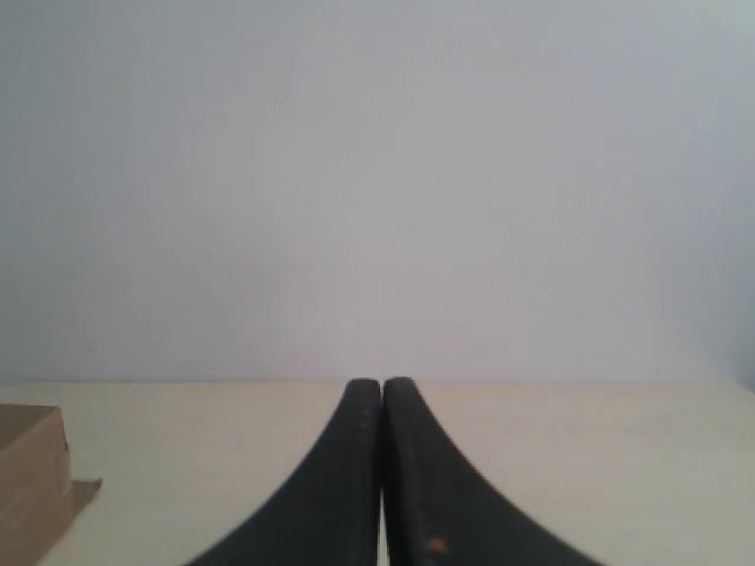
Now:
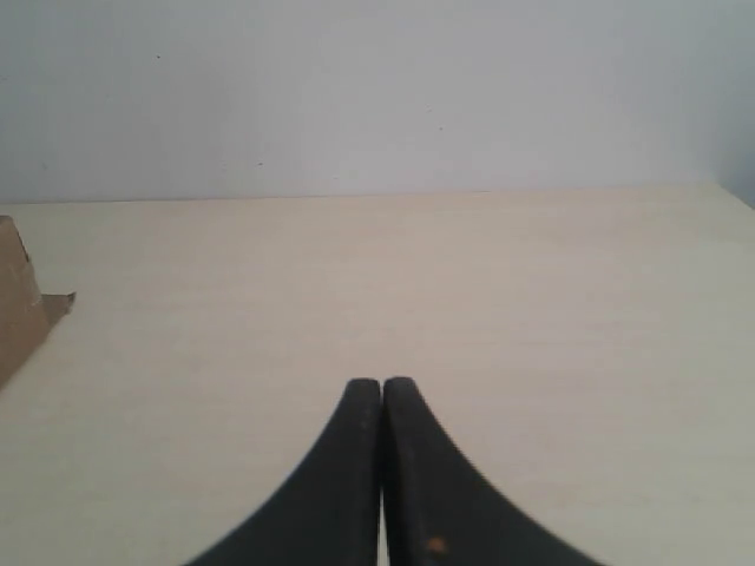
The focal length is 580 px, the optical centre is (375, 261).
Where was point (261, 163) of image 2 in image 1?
[291, 349]
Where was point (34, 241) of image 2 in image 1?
[70, 422]
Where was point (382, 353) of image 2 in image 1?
hidden
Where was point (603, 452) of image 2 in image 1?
out of view
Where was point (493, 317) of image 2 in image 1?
hidden
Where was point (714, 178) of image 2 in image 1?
[733, 378]
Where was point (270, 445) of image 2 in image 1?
out of view
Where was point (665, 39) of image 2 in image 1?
[668, 250]
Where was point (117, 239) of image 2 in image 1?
[148, 423]
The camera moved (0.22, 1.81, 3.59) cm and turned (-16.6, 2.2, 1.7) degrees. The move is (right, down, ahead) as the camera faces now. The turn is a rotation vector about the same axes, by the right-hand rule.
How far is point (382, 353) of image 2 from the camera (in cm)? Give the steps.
Same point in image 1: hidden, so can't triangulate
Depth by eye: about 44.0 cm
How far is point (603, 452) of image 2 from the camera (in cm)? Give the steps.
Same point in image 1: out of view, so can't triangulate
Depth by eye: about 35.7 cm
